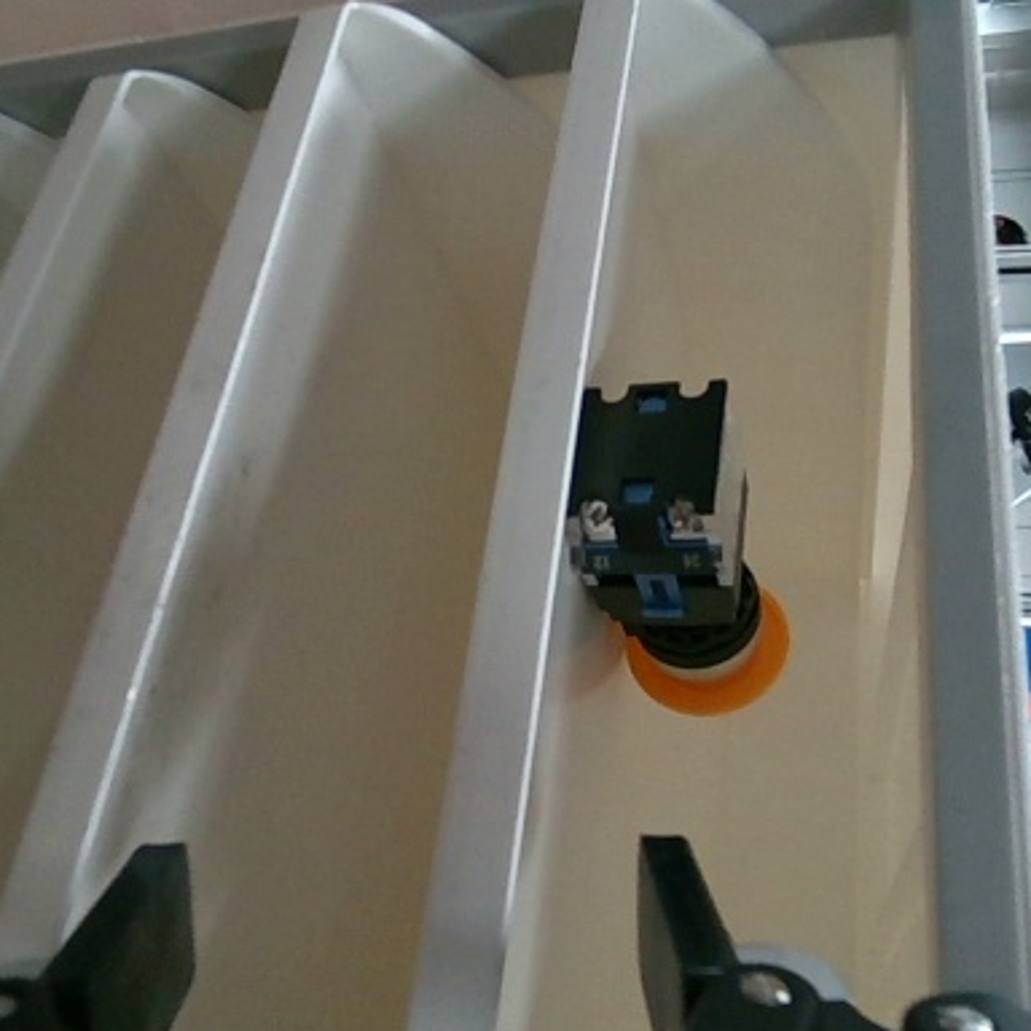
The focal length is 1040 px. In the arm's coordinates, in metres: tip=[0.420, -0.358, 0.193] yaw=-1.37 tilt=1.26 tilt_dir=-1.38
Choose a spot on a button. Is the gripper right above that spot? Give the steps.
Button: pixel (699, 616)
Spot straight below the gripper: (418, 882)
Offset right in the picture ≈ 0.048 m
Offset up in the picture ≈ 0.034 m
Picture right, in the arm's axes = (cos(yaw), sin(yaw)) = (cos(-1.37), sin(-1.37)) = (0.199, -0.980)
Picture up, in the arm's axes = (-sin(yaw), cos(yaw)) = (0.980, 0.199)
Move = offset right * picture right + offset up * picture up = 0.048 * (0.199, -0.980) + 0.034 * (0.980, 0.199) = (0.043, -0.040) m
New position = tip + move = (0.420, -0.358) + (0.043, -0.040) = (0.463, -0.398) m
Length of the move = sqrt(0.043^2 + (-0.040)^2) = 0.059 m
Lined up (within 0.02 m)? 0.059 >= 0.02, so no
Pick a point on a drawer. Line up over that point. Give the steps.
Drawer: pixel (839, 318)
Spot straight below the gripper: (418, 882)
Offset right in the picture ≈ 0.118 m
Offset up in the picture ≈ 0.092 m
Picture right, in the arm's axes = (cos(yaw), sin(yaw)) = (cos(-1.37), sin(-1.37)) = (0.199, -0.980)
Picture up, in the arm's axes = (-sin(yaw), cos(yaw)) = (0.980, 0.199)
Move = offset right * picture right + offset up * picture up = 0.118 * (0.199, -0.980) + 0.092 * (0.980, 0.199) = (0.114, -0.097) m
New position = tip + move = (0.420, -0.358) + (0.114, -0.097) = (0.534, -0.455) m
Length of the move = sqrt(0.114^2 + (-0.097)^2) = 0.150 m
Lined up to begin with (within 0.02 m)? 0.150 >= 0.02, so no
